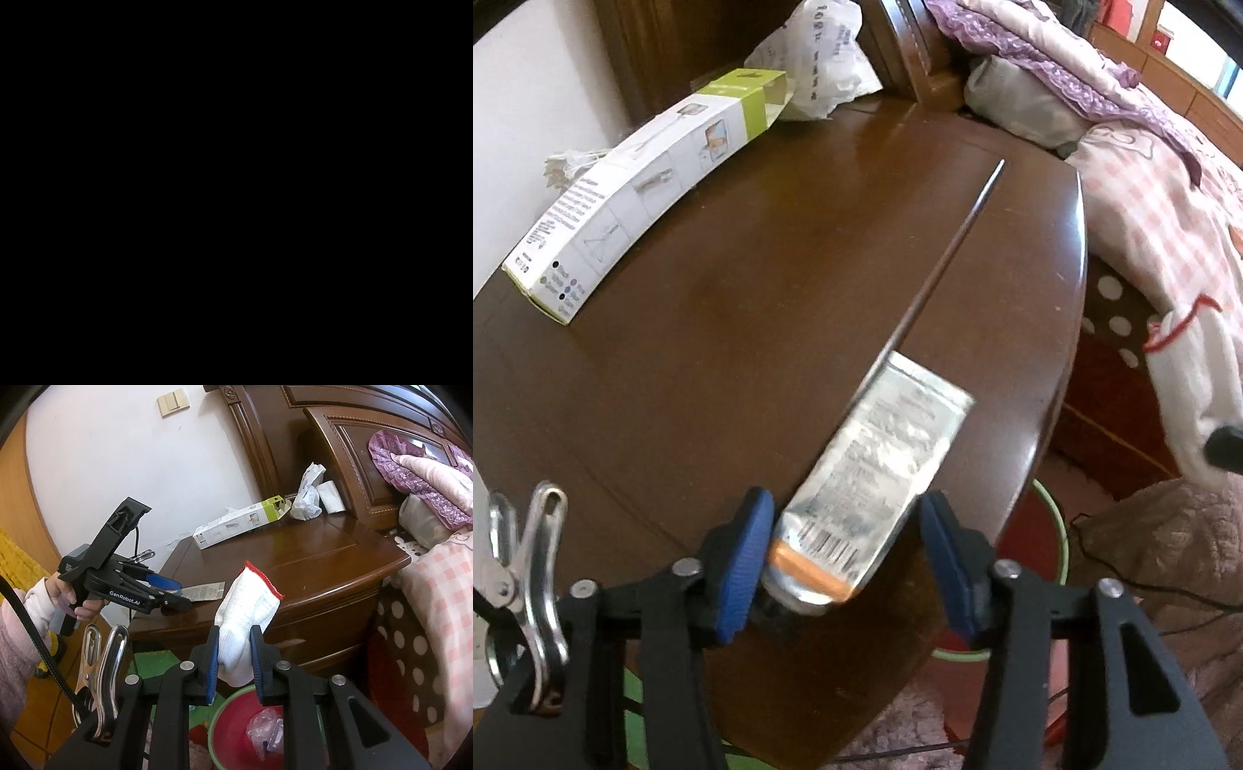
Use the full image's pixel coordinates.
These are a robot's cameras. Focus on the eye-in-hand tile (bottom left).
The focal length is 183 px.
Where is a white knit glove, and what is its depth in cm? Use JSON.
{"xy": [245, 612], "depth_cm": 12.2}
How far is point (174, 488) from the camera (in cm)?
47.7
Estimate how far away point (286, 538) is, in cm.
31.9
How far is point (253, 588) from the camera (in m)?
0.131
